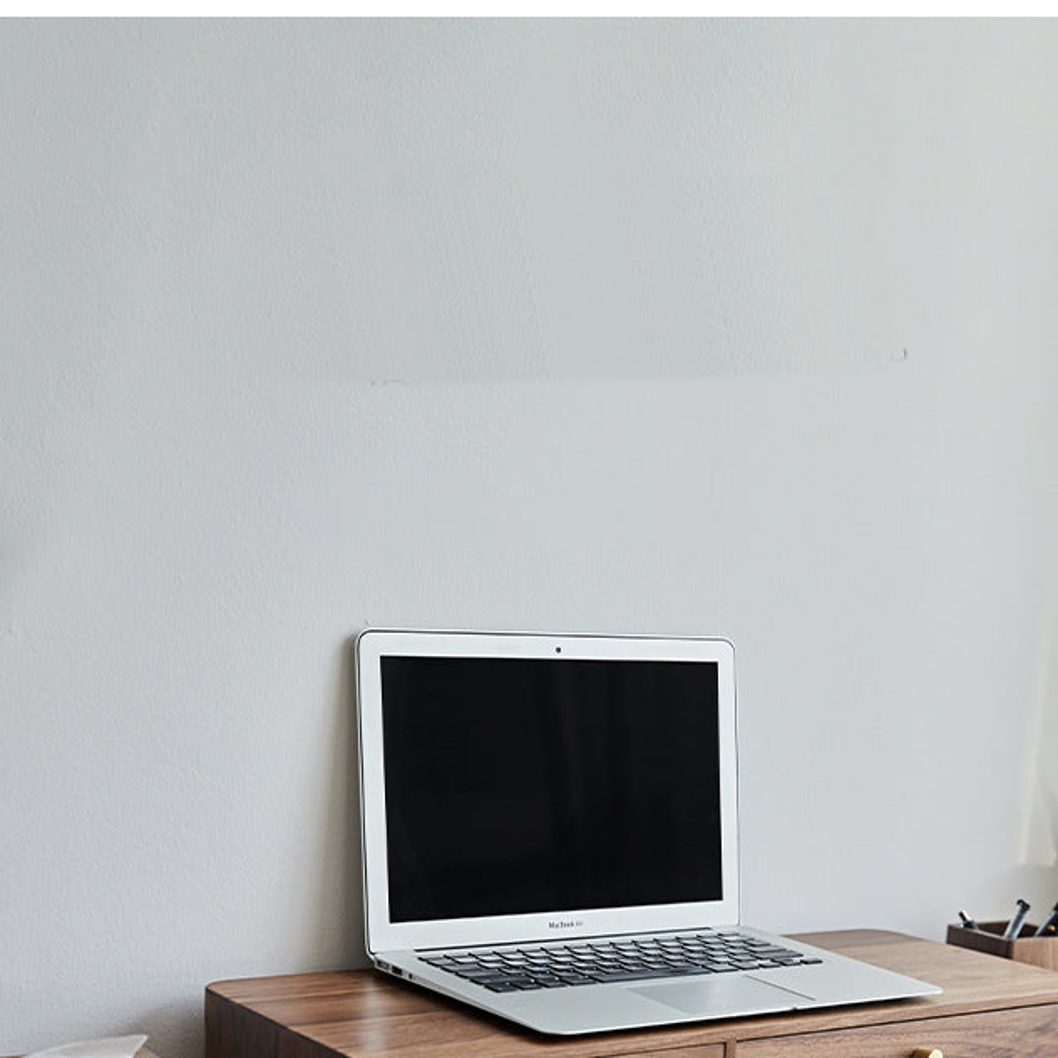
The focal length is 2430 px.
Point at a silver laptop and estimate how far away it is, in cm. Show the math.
Position in the image: (568, 836)
Opposite edges: (357, 670), (904, 996)
Apparent span = √((904 - 357)² + (996 - 670)²) = 637 px
Real span ≈ 44.8 cm
Distance = focal length × real span / apparent span = 2430 × 44.8 / 637 = 170.9 cm
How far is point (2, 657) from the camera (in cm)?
156.0
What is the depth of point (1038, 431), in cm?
201.4
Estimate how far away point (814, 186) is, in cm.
185.9
